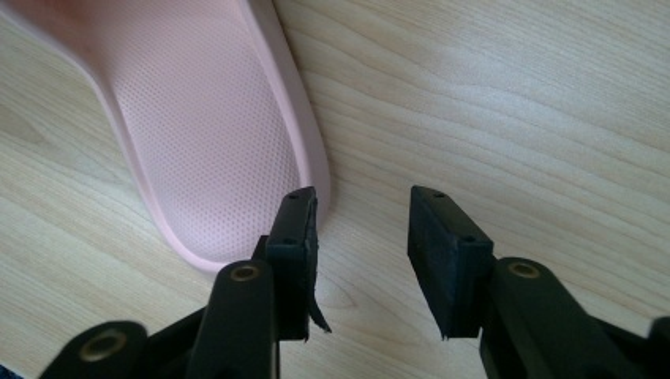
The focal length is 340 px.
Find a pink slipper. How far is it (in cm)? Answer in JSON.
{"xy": [185, 62], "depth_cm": 15.5}
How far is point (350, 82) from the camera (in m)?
0.177
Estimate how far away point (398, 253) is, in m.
0.171
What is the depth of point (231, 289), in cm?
6.5
